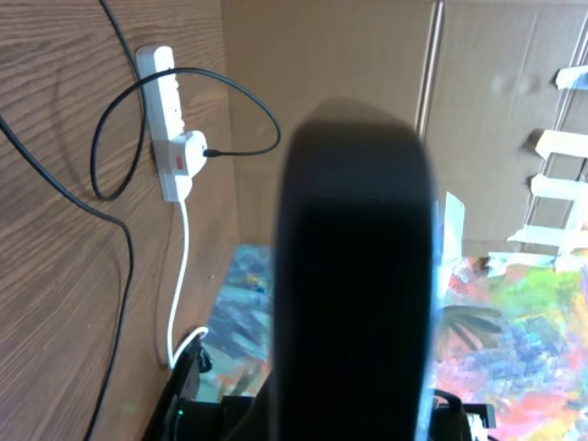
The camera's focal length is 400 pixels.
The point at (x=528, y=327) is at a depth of 114.8 centimetres.
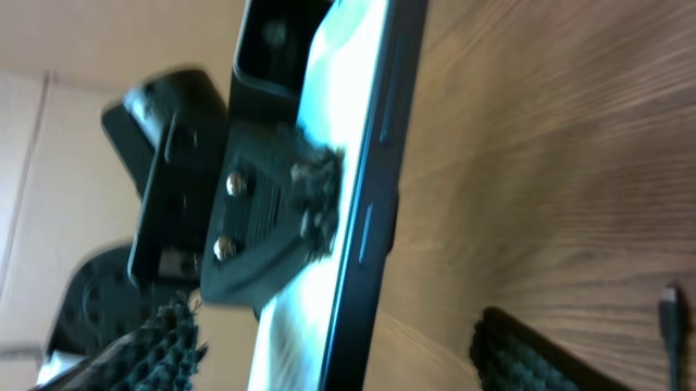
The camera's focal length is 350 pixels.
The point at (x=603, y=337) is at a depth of 22.7 centimetres.
